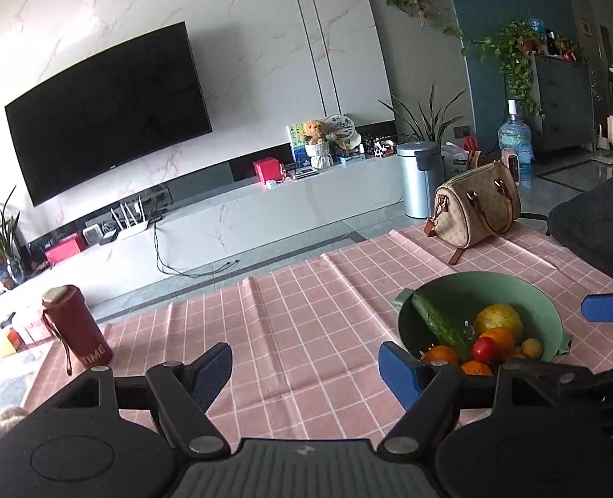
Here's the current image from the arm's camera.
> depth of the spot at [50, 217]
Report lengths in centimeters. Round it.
about 163 centimeters
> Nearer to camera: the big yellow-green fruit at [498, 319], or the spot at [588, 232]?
the big yellow-green fruit at [498, 319]
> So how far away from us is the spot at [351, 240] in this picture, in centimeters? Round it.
about 167 centimeters
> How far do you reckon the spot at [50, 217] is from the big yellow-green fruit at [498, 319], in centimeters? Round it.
about 226 centimeters
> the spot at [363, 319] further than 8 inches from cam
yes
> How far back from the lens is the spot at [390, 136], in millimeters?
about 1993 millimeters
